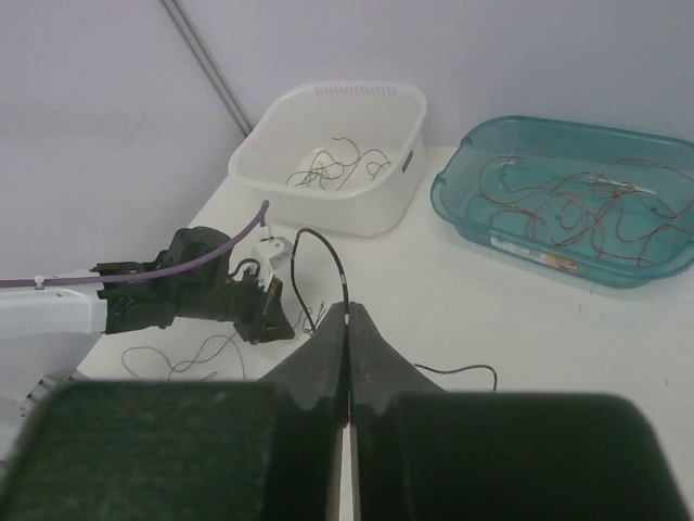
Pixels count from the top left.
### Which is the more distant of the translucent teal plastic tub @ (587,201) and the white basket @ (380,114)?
the white basket

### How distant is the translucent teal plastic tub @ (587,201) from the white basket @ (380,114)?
16.0 inches

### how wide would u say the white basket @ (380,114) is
14.3 inches

